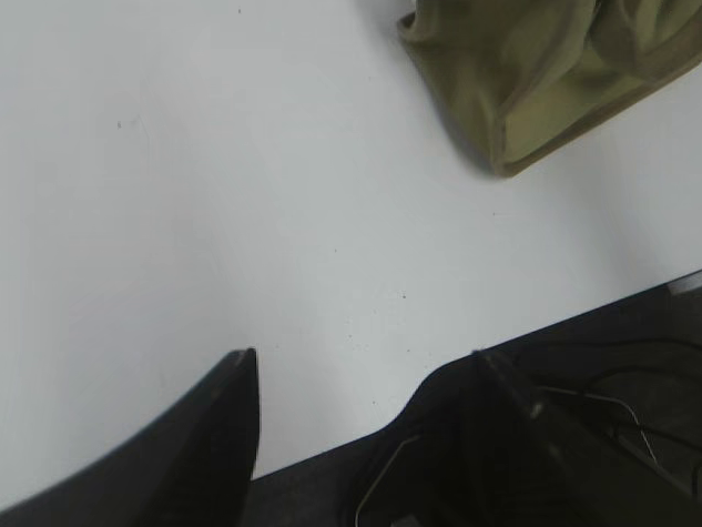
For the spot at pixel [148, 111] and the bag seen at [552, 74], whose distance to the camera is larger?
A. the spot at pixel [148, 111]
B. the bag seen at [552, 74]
A. the spot at pixel [148, 111]
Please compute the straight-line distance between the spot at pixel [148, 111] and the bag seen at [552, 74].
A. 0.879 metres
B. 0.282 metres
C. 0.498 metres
B. 0.282 metres
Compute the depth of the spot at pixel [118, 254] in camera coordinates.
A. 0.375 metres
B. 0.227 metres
A. 0.375 metres
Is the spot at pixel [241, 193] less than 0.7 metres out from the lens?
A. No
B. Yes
B. Yes
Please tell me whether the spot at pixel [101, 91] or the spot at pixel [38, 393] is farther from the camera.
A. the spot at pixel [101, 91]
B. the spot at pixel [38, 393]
A. the spot at pixel [101, 91]
